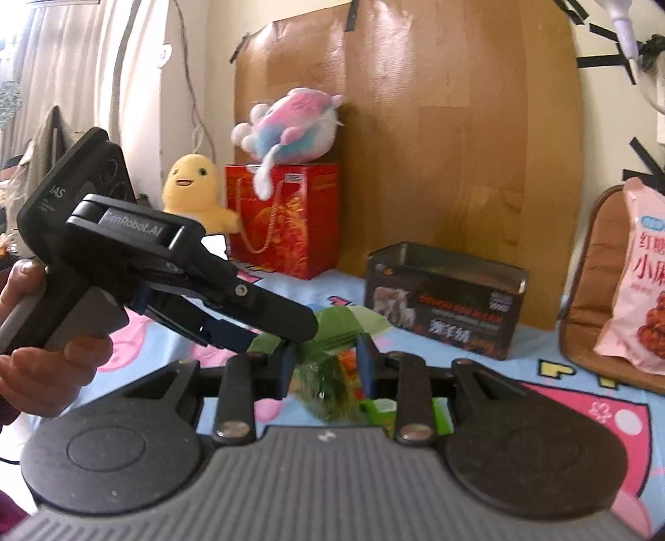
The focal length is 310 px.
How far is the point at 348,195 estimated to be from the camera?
0.552 meters

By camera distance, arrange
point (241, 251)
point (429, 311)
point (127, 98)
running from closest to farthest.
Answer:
point (429, 311)
point (241, 251)
point (127, 98)

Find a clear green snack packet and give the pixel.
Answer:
[328, 387]

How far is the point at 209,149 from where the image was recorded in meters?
0.770

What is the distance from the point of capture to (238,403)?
66mm

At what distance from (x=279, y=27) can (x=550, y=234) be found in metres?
0.664

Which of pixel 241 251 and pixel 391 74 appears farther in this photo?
pixel 241 251

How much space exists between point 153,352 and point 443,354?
0.320 meters

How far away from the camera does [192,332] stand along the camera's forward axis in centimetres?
18.6

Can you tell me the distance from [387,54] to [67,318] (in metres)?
0.541

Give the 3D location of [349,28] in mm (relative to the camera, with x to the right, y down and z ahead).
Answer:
(48, -437, 447)

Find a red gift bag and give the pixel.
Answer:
[287, 217]

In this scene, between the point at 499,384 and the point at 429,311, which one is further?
the point at 429,311

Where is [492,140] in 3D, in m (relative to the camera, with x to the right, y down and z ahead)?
(0.238, -0.176, 0.365)

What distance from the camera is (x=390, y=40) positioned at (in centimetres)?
41.1

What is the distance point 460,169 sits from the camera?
1.348 ft

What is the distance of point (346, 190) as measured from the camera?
1.813 ft

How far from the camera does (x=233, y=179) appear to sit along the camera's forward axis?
1.794 feet

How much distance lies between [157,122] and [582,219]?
0.926m
